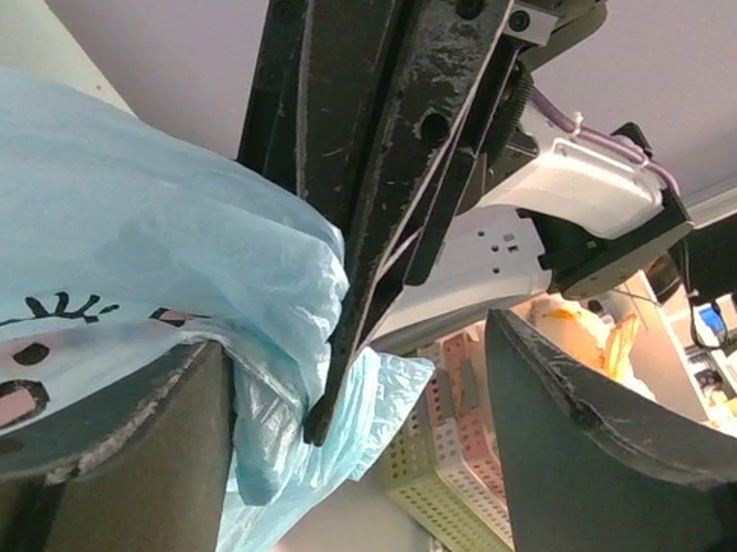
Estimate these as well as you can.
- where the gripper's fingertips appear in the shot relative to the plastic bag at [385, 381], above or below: above
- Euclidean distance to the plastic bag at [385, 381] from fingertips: 0.059 m
